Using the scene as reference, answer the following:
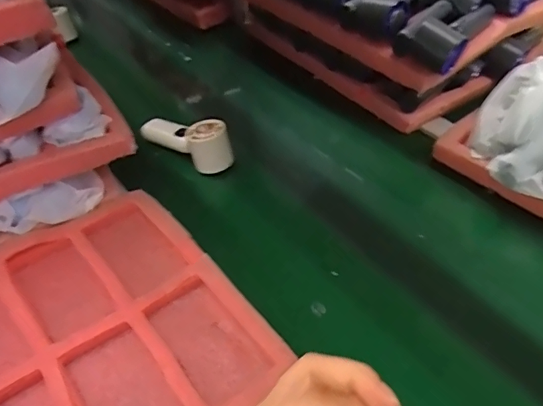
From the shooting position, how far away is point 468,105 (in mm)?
777

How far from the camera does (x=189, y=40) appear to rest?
3.344 ft

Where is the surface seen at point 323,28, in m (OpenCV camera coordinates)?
(0.077, -0.264, 0.771)

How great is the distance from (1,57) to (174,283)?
28.3 centimetres

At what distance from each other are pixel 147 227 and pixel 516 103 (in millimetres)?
452

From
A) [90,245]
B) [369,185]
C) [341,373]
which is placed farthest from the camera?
[369,185]

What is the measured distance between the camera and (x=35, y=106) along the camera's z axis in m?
0.514

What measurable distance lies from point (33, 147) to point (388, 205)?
52.0cm

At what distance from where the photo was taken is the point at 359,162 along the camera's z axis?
779mm

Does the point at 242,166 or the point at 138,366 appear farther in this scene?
the point at 242,166

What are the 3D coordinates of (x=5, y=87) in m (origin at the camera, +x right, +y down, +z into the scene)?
(-0.274, -0.118, 0.500)

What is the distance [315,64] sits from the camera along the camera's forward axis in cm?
85.8

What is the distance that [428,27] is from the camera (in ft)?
2.133

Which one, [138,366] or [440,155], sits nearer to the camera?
[138,366]

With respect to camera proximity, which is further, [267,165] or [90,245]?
[267,165]

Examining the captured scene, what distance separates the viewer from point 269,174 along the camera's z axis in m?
0.734

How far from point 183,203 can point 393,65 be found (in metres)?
0.355

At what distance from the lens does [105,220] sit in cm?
59.8

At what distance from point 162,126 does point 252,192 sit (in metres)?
0.167

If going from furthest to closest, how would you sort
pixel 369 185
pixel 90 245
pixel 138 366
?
pixel 369 185, pixel 90 245, pixel 138 366

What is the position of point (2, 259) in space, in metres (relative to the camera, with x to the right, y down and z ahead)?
(-0.311, 0.066, 0.546)

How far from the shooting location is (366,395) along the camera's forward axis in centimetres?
22.8

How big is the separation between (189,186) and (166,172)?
0.046 metres
